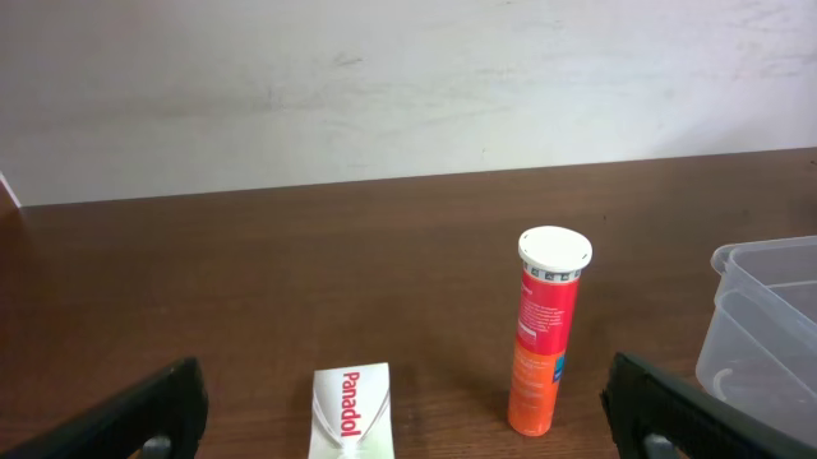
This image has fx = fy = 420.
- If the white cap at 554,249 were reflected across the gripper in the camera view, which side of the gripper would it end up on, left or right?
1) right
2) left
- 2) left
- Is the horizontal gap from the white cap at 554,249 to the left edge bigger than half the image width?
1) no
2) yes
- 2) yes
